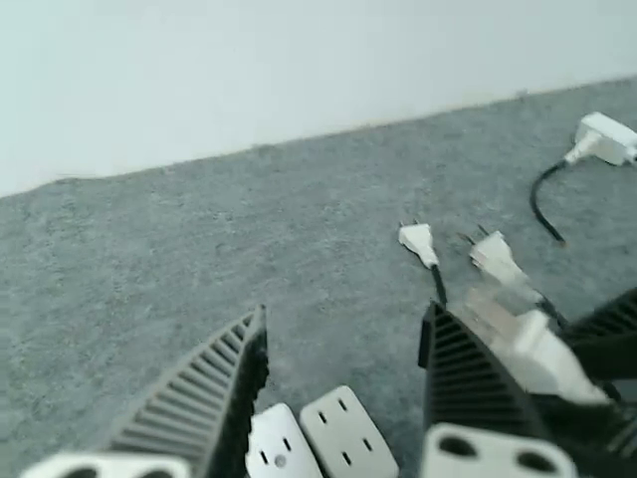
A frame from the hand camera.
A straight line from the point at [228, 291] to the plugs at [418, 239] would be 141 mm long.
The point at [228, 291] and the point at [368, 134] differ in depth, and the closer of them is the point at [228, 291].
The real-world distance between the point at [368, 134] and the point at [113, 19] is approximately 248 mm.
